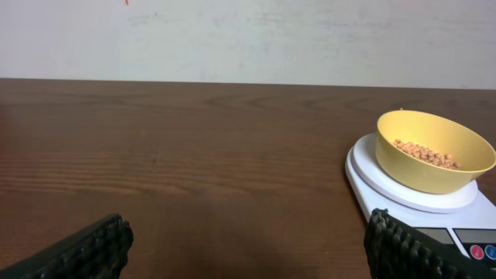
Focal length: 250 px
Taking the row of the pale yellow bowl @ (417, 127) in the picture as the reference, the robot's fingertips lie below it.
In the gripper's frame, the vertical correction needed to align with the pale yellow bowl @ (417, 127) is 6.1 cm down.
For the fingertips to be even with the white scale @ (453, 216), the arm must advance 13.6 cm.
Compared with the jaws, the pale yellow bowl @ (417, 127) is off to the right.
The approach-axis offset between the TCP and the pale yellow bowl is 24.0 cm.
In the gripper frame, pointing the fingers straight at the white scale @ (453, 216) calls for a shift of 22.1 cm right and 12.2 cm down.
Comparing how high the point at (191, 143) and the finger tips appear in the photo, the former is higher.
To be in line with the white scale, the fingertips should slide 22.1 cm right.
